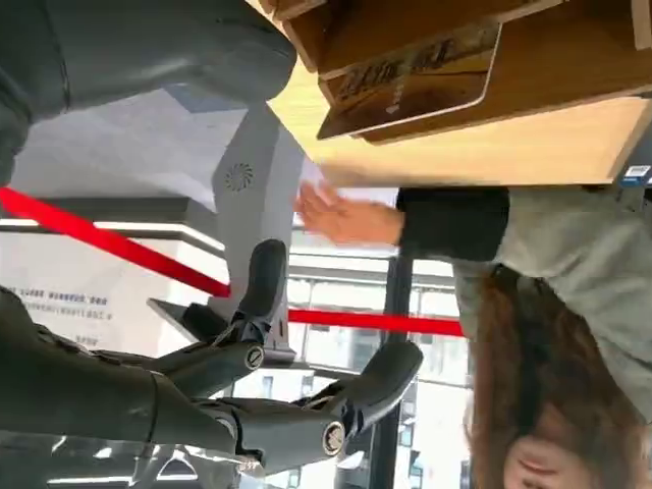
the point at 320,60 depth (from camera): 176 millimeters
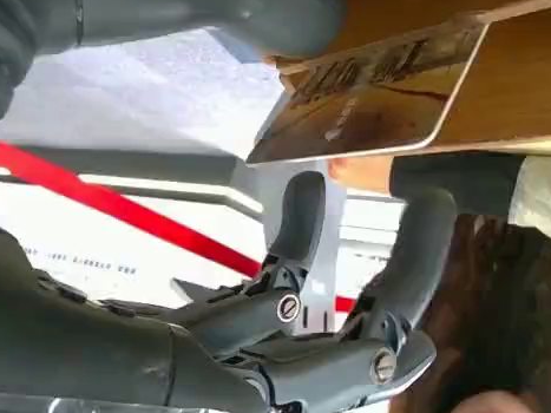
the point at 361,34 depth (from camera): 136 millimeters
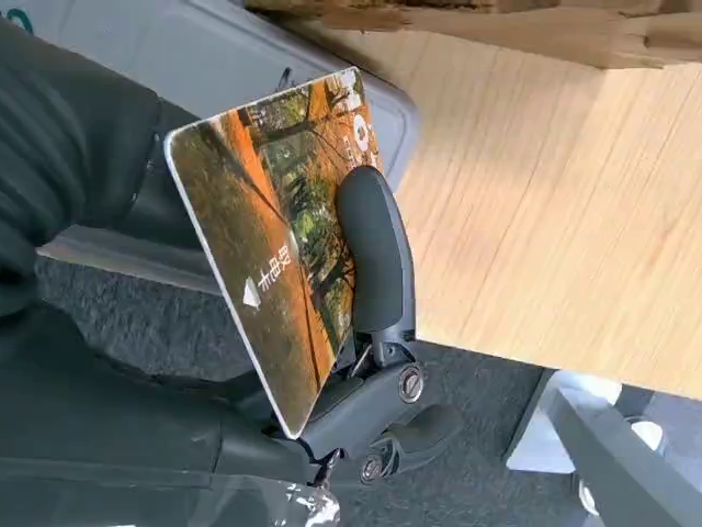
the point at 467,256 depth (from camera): 207 millimeters
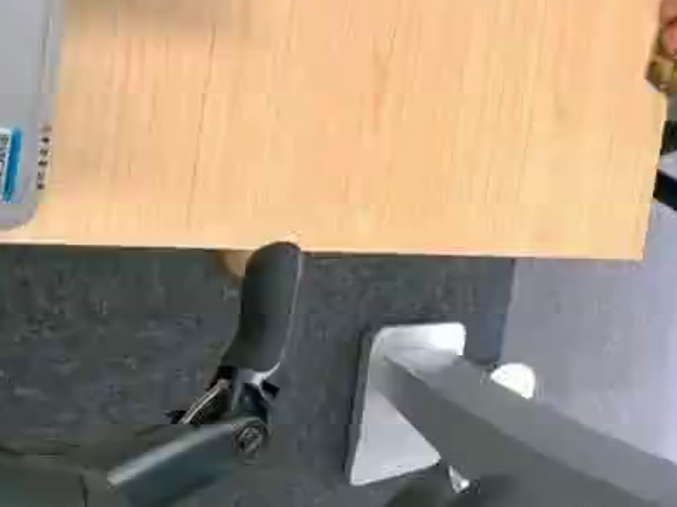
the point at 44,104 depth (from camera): 237 millimeters
